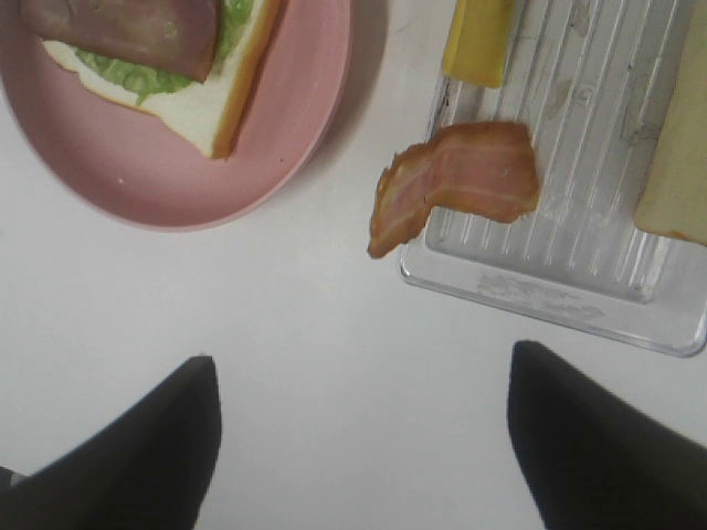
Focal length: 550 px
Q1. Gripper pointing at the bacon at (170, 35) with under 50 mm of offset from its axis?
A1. No.

